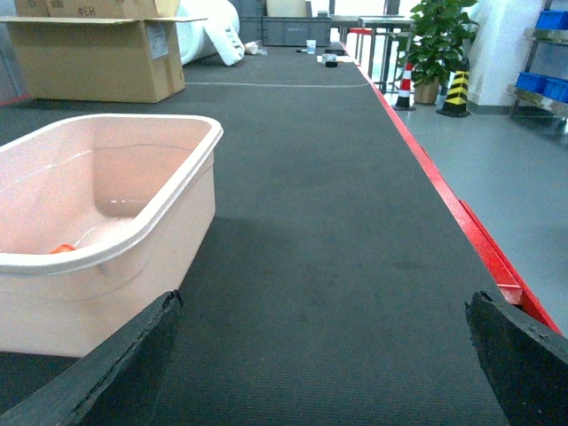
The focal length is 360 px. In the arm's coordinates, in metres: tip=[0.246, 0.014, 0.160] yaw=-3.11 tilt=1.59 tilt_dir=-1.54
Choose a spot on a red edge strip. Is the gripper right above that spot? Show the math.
Red edge strip: at (516, 290)
Where the gripper would land: below the image
Error right in the image ≈ 0.263 m
Error up in the image ≈ 0.263 m
Image right, in the arm's axes = (cos(yaw), sin(yaw)) = (cos(-3.11), sin(-3.11)) = (-1.000, -0.032)
Image up, in the arm's axes = (-sin(yaw), cos(yaw)) = (0.032, -1.000)
Move = error right × image right + error up × image up = 0.263 × (-1.000, -0.032) + 0.263 × (0.032, -1.000) = (-0.255, -0.271) m
Target = tip + move = (0.246, 0.014) + (-0.255, -0.271) = (-0.009, -0.257) m
Length of the move = √((-0.255)² + (-0.271)²) = 0.372 m
Lined up (within 0.02 m)? 0.372 ≥ 0.02, so no
